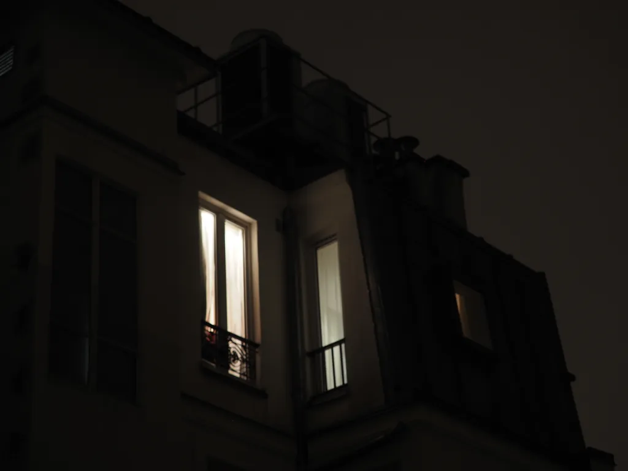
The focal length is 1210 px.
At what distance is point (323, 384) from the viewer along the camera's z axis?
47.5ft

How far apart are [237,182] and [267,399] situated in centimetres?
286

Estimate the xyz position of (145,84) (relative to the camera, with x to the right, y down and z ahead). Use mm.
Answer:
(-1970, -1756, 14070)

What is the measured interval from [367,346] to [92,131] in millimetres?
4078

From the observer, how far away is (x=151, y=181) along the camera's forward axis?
13.3 metres

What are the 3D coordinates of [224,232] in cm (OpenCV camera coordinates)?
(-109, -3, 1469)

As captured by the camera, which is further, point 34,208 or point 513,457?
point 513,457

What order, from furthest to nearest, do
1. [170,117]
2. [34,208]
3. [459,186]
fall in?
[459,186] → [170,117] → [34,208]

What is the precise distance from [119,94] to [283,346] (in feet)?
11.8

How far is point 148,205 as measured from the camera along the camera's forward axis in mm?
13086

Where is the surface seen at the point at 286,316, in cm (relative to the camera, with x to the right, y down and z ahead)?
(-33, 99, 1480)

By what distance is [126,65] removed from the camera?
45.6 feet

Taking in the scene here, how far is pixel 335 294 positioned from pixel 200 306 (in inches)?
80.5

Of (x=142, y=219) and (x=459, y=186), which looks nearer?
(x=142, y=219)

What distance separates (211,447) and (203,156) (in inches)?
147

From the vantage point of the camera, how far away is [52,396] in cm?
1091

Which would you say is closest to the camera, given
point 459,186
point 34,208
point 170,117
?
point 34,208

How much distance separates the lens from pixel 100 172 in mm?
12641

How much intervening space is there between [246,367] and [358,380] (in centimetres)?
132

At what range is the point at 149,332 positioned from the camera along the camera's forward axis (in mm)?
12367

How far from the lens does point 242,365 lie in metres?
14.0

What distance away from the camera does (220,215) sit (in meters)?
14.8
